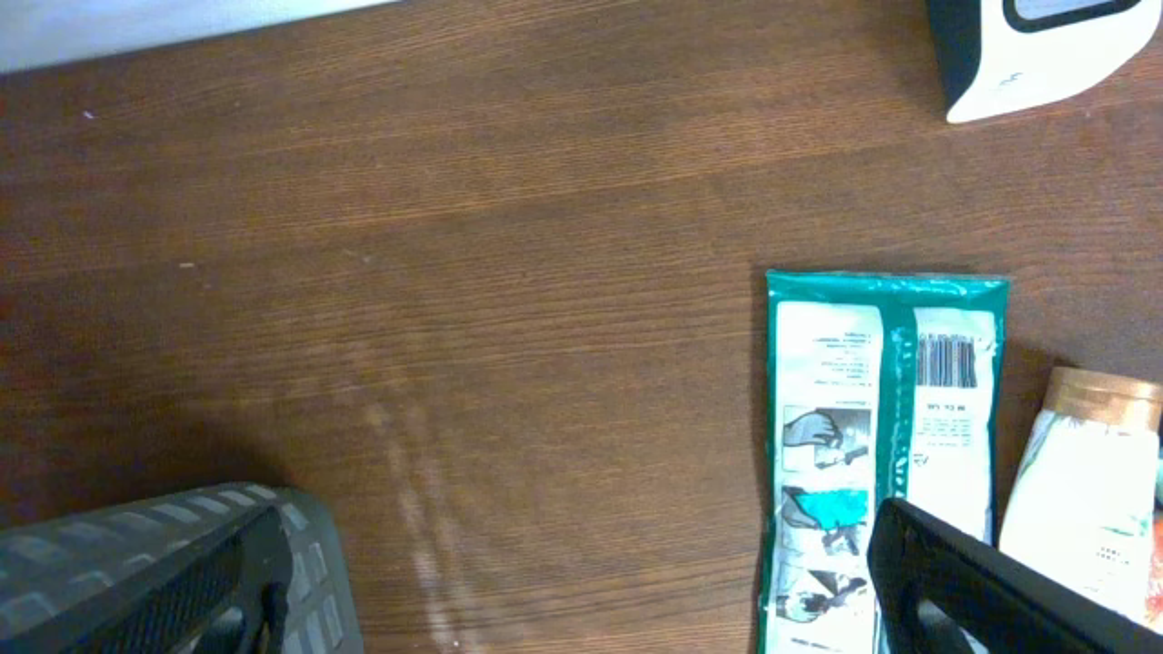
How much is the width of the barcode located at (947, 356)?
Best guess: 3.3 centimeters.
